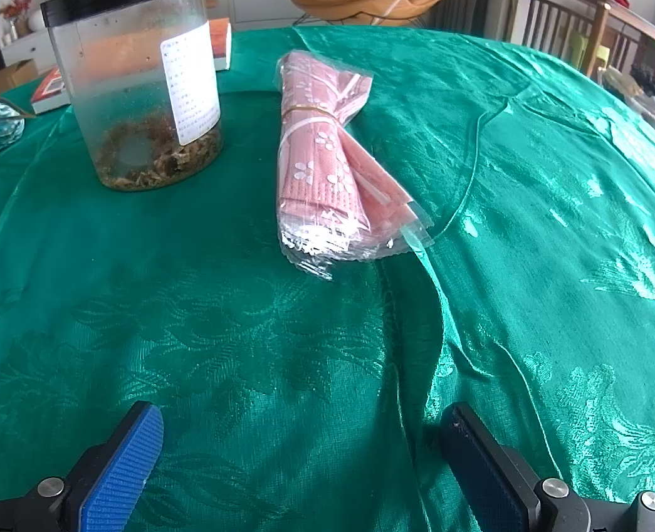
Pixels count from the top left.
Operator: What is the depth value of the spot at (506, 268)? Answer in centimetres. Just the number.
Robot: 15.9
